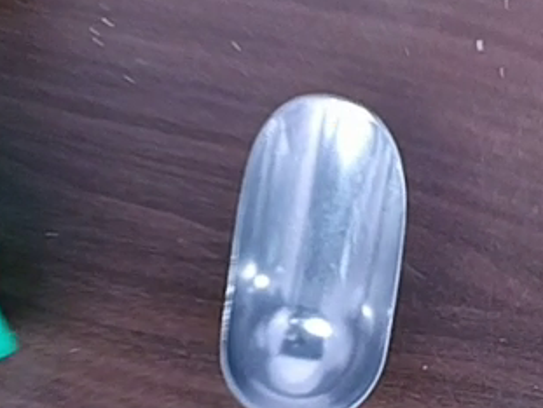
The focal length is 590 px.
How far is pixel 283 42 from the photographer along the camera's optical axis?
0.293 m

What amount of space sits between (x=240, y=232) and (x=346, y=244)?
0.036 metres

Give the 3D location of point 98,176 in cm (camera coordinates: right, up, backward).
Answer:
(-7.7, 1.2, -25.6)

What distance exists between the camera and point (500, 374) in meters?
0.236

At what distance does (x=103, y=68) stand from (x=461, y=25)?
0.194 metres

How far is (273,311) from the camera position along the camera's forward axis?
0.193 metres

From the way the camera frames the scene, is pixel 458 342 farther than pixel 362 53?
No

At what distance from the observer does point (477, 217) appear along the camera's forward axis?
26.4 centimetres

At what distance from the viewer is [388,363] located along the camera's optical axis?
0.768 feet

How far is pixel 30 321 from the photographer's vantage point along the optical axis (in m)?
0.228

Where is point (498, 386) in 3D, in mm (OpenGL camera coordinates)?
(98, -77, -234)

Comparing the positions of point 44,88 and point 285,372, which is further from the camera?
point 44,88

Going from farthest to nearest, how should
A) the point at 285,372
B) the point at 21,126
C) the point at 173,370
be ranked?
the point at 21,126 → the point at 173,370 → the point at 285,372

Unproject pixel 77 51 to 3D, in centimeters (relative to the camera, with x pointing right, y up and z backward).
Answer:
(-9.7, 7.8, -28.2)

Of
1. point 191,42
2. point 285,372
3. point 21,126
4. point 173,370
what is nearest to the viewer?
point 285,372

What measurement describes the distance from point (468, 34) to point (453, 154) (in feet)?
0.265

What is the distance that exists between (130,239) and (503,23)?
0.783ft

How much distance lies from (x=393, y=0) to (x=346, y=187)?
0.164m

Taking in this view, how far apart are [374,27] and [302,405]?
0.656 feet

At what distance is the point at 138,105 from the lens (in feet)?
0.893

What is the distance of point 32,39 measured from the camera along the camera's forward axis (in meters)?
0.284

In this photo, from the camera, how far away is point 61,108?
0.880 feet

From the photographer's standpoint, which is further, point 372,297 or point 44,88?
point 44,88
